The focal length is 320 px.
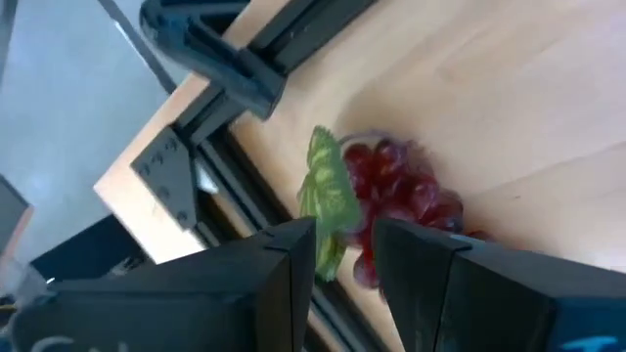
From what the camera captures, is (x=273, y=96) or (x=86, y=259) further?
(x=86, y=259)

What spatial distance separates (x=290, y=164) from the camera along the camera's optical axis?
0.632 ft

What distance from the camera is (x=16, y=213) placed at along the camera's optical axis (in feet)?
8.79

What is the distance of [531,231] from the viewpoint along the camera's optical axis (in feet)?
0.49

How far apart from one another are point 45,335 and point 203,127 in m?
0.16

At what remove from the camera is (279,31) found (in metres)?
0.14

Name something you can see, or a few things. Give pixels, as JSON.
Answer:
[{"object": "green leaf", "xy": [328, 197]}]

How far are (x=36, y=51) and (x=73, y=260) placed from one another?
1.10 meters

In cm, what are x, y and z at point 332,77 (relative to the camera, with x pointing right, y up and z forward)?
(0.8, 5.0, 15.6)

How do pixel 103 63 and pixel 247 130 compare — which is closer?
pixel 247 130

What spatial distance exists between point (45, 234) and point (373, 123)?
364.2 cm

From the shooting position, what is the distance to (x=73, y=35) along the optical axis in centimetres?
144.2

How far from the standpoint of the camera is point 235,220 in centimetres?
23.3

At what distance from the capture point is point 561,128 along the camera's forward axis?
0.13 meters

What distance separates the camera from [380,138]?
16.0 cm

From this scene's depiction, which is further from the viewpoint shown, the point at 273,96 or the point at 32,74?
the point at 32,74

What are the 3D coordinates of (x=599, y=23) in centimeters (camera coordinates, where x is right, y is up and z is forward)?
(9.8, 5.3, 10.8)

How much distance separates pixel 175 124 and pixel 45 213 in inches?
129.02
